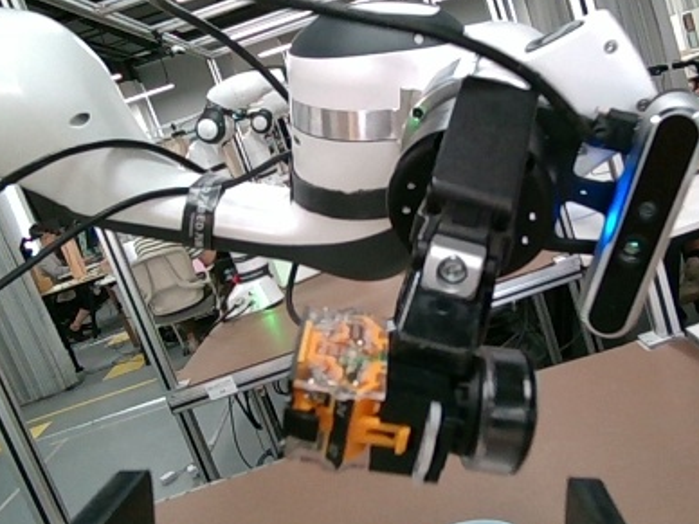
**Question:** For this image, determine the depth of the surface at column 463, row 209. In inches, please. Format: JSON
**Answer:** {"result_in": 12}

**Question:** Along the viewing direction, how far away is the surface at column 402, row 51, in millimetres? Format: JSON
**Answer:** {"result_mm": 386}

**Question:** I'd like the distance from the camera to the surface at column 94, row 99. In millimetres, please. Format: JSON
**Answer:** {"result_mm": 447}

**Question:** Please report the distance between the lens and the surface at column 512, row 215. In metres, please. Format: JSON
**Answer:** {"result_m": 0.31}

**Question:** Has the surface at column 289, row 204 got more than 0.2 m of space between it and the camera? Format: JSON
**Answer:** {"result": true}

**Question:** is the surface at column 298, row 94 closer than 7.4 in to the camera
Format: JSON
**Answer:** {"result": false}

